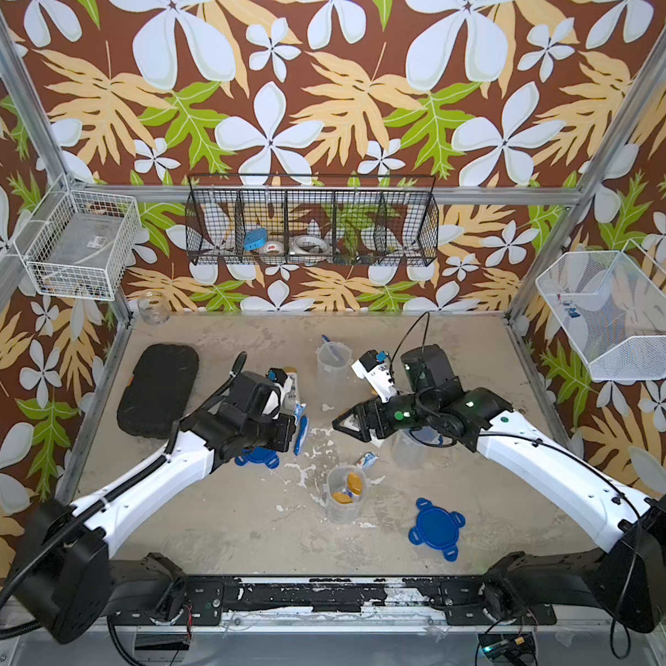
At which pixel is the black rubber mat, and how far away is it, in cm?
(155, 398), 96.4 cm
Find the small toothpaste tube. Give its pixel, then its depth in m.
(369, 459), 0.931 m
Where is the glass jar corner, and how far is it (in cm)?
(155, 307), 124.0 cm
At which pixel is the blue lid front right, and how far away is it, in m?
(438, 528), 0.840 m
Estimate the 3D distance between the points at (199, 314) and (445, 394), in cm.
87.3
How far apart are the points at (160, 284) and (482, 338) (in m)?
0.96
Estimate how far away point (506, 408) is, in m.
0.56
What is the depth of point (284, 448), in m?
0.72
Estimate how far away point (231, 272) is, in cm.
116.4
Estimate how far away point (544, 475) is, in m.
0.48
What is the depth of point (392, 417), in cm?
67.9
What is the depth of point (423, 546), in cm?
81.9
